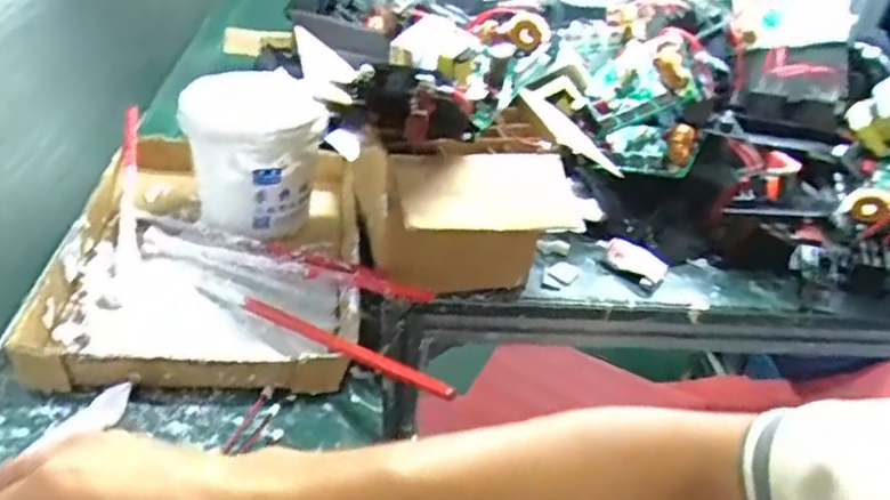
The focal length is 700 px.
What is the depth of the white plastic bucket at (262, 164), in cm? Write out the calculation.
Edge pixels: (256, 70), (256, 238)
Actual span: about 15.7 cm
Span in the image = 238 - 70 = 168 px
Depth = focal length * actual span / span in the image = 700 * 15.7 / 168 = 65.4 cm
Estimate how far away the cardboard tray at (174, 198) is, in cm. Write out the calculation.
Edge pixels: (13, 324), (360, 324)
Actual span: about 31.6 cm
Span in the image = 360 - 13 = 347 px
Depth = focal length * actual span / span in the image = 700 * 31.6 / 347 = 63.7 cm
